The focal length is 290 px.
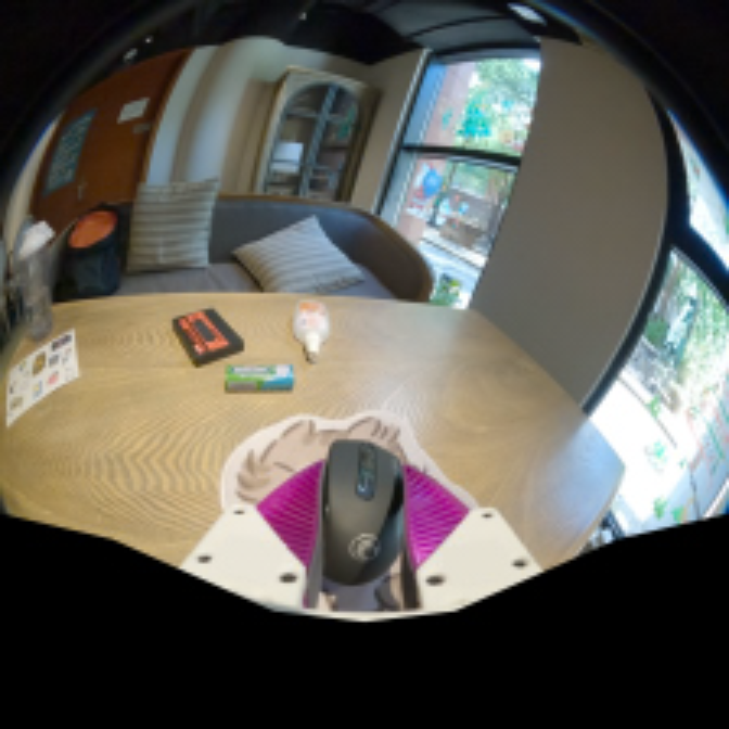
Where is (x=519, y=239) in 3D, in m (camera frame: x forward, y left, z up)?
(0.933, -0.612, 0.493)

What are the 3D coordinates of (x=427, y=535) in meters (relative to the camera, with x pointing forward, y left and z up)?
(0.088, -0.023, -0.062)

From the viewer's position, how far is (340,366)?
1.373 feet

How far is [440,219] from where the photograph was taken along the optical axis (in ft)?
5.134

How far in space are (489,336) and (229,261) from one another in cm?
117.3

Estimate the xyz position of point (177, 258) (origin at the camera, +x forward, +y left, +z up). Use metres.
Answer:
(0.982, 0.821, 0.458)

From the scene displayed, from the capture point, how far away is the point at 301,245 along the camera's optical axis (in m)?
1.161

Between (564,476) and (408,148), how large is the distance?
2.042m

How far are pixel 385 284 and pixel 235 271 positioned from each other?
712mm

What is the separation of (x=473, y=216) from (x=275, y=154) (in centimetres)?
148.6

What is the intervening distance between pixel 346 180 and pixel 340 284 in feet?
4.836

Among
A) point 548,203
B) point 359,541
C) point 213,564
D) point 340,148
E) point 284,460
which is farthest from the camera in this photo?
point 340,148

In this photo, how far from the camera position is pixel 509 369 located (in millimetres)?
572

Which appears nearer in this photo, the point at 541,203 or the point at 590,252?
the point at 590,252

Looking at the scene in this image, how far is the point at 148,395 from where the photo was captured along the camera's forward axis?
267mm

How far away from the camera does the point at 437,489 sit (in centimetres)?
12.2

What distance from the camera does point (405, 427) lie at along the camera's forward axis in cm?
34.9

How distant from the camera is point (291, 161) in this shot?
5.580 feet

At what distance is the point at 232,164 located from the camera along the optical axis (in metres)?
1.741

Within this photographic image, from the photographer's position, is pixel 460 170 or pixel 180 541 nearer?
pixel 180 541

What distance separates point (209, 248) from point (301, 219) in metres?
0.465

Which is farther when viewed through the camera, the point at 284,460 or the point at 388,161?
the point at 388,161

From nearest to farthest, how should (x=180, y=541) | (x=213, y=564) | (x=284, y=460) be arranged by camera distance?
1. (x=213, y=564)
2. (x=180, y=541)
3. (x=284, y=460)
